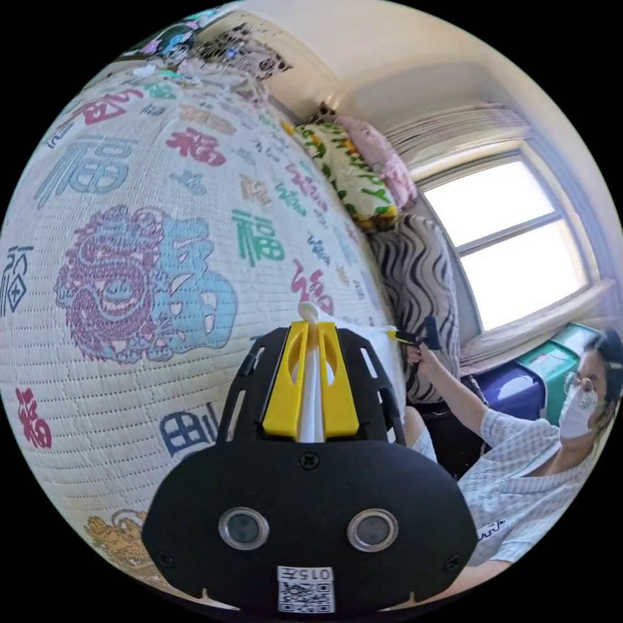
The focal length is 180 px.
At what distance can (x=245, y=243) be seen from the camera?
0.213 meters

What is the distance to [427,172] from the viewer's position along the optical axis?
3.353 ft

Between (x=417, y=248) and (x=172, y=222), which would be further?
(x=417, y=248)

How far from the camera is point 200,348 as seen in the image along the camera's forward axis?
5.30 inches

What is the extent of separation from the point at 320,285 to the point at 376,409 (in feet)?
0.906

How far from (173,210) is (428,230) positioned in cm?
102.1

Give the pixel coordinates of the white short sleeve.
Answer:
(310, 383)

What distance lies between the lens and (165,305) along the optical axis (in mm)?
119

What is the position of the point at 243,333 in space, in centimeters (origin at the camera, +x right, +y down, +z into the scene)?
(-7.2, 1.7, 17.5)

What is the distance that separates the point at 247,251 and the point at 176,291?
0.108m

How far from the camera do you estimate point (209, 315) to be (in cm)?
15.0

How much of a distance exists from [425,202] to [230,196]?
1.413m

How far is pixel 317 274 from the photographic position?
1.076 feet

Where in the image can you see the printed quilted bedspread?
(129, 195)

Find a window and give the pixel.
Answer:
(513,239)

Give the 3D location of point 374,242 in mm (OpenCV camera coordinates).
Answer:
(339, -425, 954)

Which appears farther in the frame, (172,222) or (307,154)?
(307,154)

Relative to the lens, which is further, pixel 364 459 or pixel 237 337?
pixel 237 337

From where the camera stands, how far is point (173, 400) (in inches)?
4.10

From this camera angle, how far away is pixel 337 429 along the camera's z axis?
0.059 metres
